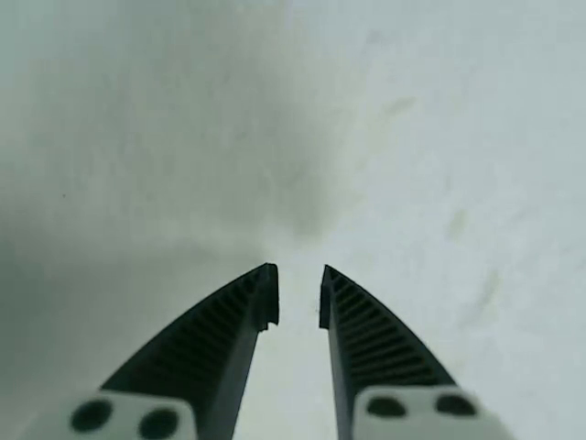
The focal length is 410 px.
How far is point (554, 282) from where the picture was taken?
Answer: 15.8 centimetres
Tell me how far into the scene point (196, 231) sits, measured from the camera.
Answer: 14.5 centimetres
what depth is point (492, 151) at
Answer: 15.0 centimetres
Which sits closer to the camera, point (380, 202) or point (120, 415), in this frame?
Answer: Point (120, 415)
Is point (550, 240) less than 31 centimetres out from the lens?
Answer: Yes
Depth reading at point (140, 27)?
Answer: 13.7 centimetres
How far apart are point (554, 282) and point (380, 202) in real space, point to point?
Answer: 7.5 centimetres
